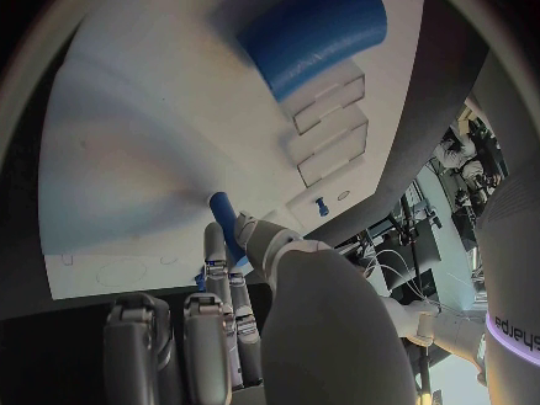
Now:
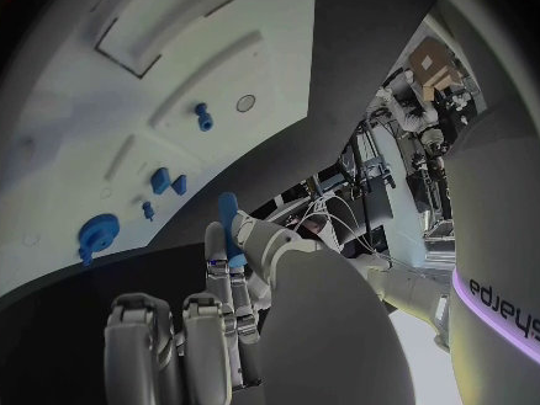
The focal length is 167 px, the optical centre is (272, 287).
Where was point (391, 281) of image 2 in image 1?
[440, 325]
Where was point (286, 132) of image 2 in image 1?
[357, 204]
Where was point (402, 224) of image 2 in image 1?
[450, 265]
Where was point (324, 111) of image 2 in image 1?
[385, 186]
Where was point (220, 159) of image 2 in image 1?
[312, 226]
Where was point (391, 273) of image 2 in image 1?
[440, 318]
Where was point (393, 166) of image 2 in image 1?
[439, 207]
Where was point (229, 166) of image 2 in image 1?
[314, 229]
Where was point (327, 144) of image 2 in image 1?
[383, 206]
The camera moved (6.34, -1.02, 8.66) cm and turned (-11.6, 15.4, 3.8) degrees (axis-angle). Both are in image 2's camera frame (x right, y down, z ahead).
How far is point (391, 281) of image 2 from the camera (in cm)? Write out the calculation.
Same point in image 1: (440, 325)
Lens distortion: too large to triangulate
Estimated depth ≈ 39.4 cm
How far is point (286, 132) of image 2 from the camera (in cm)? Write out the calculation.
Same point in image 1: (357, 204)
Lens distortion: too large to triangulate
Estimated depth ≈ 23.8 cm
